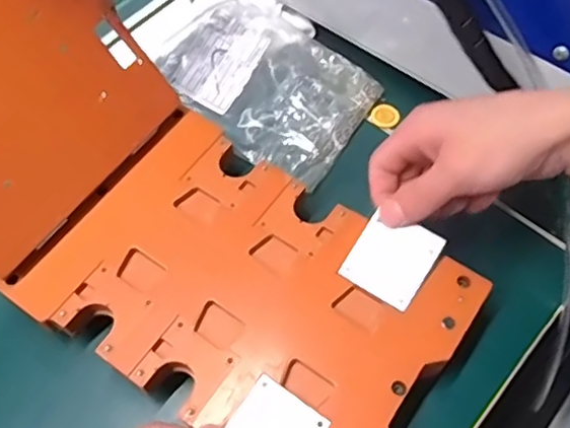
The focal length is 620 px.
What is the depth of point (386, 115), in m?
0.454
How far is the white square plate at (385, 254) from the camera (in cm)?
35.7
